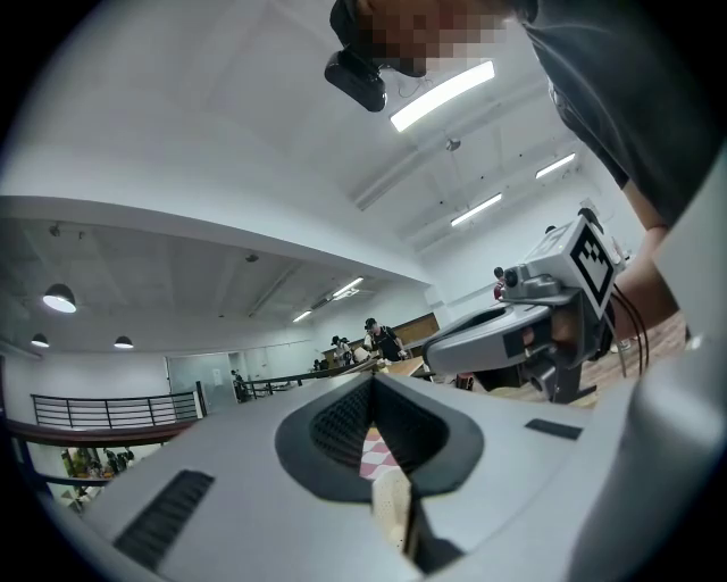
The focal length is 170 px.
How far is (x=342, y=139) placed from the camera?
1865 mm

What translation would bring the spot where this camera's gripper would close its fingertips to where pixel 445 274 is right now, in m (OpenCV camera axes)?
(2.110, -0.441, 4.174)

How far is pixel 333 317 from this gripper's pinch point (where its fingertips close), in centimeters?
593.4

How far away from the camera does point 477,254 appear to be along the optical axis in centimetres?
380.3

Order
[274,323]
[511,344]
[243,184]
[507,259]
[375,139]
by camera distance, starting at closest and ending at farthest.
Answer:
[511,344] < [243,184] < [375,139] < [507,259] < [274,323]

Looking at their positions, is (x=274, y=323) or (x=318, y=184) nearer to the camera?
(x=318, y=184)

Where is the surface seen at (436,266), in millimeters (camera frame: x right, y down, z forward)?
(1918, -611, 4416)

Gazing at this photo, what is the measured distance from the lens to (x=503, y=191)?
2978mm

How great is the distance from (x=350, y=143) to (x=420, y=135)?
1012 millimetres

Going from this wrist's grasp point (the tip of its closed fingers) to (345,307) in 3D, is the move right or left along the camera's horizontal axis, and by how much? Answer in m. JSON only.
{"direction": "left", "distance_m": 0.680}

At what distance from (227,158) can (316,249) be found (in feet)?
4.440

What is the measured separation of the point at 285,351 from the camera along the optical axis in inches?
209.16

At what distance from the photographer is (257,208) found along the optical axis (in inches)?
50.60

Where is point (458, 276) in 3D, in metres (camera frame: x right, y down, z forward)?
(2.384, -0.318, 4.098)

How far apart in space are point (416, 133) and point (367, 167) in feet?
2.932

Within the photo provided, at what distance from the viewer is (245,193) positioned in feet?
4.062

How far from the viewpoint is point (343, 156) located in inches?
82.86

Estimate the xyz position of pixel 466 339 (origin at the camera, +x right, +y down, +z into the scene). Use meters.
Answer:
(0.072, 0.036, 0.110)

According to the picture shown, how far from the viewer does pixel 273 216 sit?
139.9 cm

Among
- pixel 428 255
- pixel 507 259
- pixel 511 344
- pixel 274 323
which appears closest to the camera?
pixel 511 344

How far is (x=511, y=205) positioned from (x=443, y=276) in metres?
2.609

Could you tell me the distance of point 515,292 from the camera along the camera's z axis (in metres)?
0.132

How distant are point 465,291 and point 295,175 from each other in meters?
4.301

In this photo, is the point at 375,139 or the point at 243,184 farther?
the point at 375,139

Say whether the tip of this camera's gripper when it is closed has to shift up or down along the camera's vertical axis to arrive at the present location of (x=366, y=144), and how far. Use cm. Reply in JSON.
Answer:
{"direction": "up", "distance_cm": 212.1}

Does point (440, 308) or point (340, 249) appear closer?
point (340, 249)

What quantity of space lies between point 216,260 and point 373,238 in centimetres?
303.6
